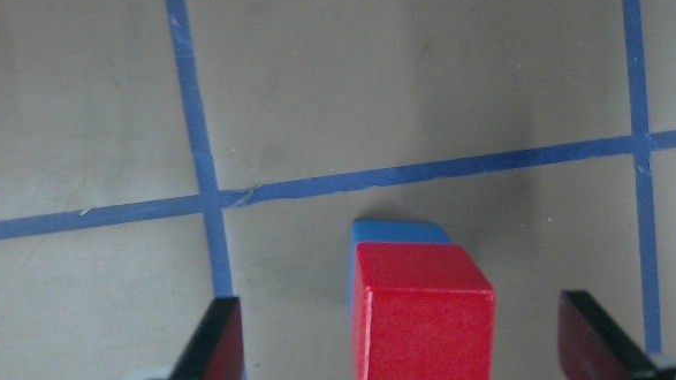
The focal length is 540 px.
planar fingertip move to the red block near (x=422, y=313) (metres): 0.012 to the right, then 0.020 down
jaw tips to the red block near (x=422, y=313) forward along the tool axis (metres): 0.034
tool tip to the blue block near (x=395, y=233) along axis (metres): 0.109
